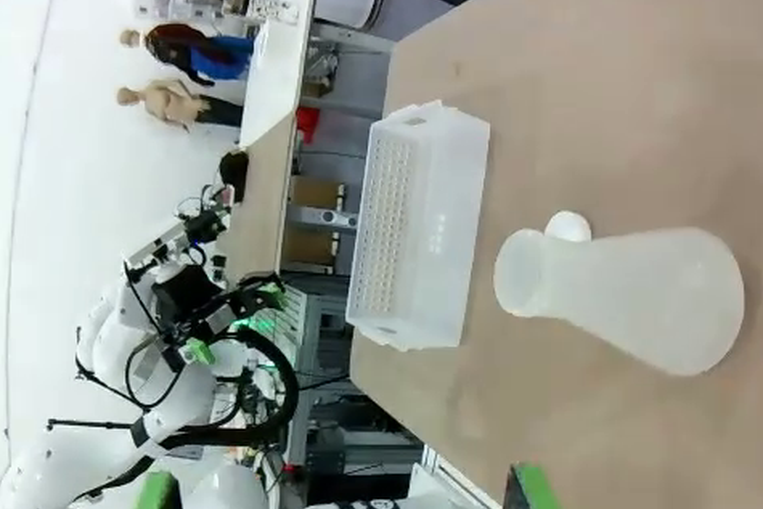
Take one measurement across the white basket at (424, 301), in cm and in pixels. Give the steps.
Real size ≈ 28.6 cm
Opposite edges: (400, 349), (434, 102)
Size in the image = sqrt((434 - 400)^2 + (349 - 102)^2) = 249 px
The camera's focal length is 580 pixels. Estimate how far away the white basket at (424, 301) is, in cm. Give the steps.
Distance from the camera = focal length * real size / size in the image = 580 * 28.6 / 249 = 66.6 cm
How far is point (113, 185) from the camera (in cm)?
396.4
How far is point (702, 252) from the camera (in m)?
0.32
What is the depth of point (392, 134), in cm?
78.4
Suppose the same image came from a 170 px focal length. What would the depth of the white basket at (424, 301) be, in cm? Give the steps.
Distance from the camera = focal length * real size / size in the image = 170 * 28.6 / 249 = 19.5 cm
